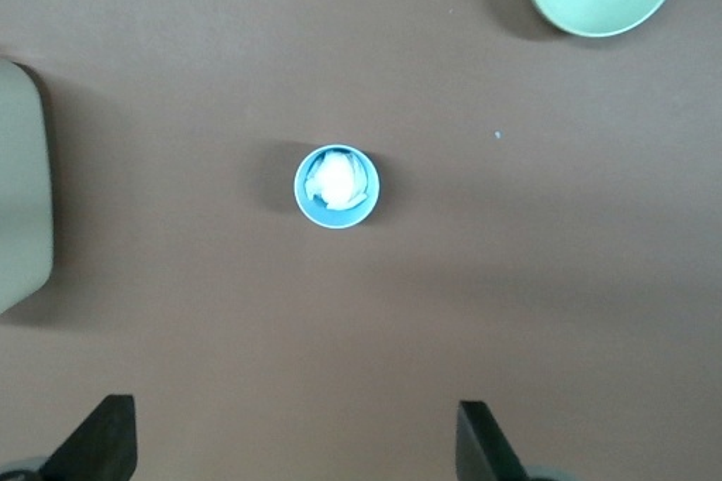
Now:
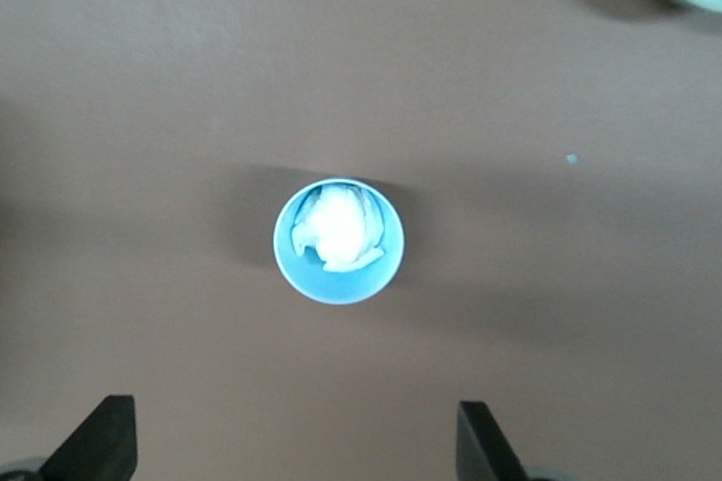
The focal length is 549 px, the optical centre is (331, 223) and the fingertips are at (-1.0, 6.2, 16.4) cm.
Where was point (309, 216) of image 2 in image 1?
[316, 173]
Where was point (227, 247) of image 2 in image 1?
[257, 198]
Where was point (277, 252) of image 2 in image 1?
[297, 196]
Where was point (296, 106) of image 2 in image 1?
[307, 99]
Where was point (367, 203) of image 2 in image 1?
[356, 164]
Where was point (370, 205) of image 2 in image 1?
[357, 165]
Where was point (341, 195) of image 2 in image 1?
[338, 159]
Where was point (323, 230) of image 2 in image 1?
[326, 182]
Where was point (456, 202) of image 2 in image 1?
[417, 165]
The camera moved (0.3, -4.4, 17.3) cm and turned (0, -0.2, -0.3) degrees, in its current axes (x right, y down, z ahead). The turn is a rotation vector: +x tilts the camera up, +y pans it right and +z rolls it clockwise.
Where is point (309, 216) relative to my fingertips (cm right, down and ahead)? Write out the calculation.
Match in image 1: (316, 173)
Lens distortion: small
Corrected for the turn = (316, 173) rotated by (0, 0.2, 0.3) degrees = (318, 173)
Shift in y = 173 - 216 = -43 px
Pixels from centre = 173 - 223 = -50 px
Depth = (focal length * move down - pixels from centre * move ahead) / shift = (549 * (-4.4) - (-50) * 17.3) / (-43) = (-2415.6 - (-865)) / (-43) = -1550.6 / (-43) = 36.1 cm
Right of the camera = (x - centre x) * depth / focal length = (309 - 331) * 36.1 / 549 = -1.4 cm
Down from the camera = (y - centre y) * depth / focal length = (216 - 223) * 36.1 / 549 = -0.5 cm
Offset = (right, down, depth) - fingertips = (-1.4, -0.5, 36.1) - (-1.0, 6.2, 16.4) = (-0.4, -6.7, 19.7) cm
Would closing now pinch that exact spot? no
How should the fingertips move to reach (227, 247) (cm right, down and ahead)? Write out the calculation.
Match in image 1: (257, 198)
Lens distortion: small
Corrected for the turn = (257, 198) rotated by (0, 0.2, 0.3) degrees = (259, 198)
Shift in y = 198 - 247 = -49 px
Pixels from centre = 198 - 223 = -25 px
Depth = (focal length * move down - pixels from centre * move ahead) / shift = (549 * (-4.4) - (-25) * 17.3) / (-49) = (-2415.6 - (-432.5)) / (-49) = -1983.1 / (-49) = 40.5 cm
Right of the camera = (x - centre x) * depth / focal length = (227 - 331) * 40.5 / 549 = -7.7 cm
Down from the camera = (y - centre y) * depth / focal length = (247 - 223) * 40.5 / 549 = 1.8 cm
Offset = (right, down, depth) - fingertips = (-7.7, 1.8, 40.5) - (-1.0, 6.2, 16.4) = (-6.7, -4.4, 24.1) cm
Would closing now pinch that exact spot? no
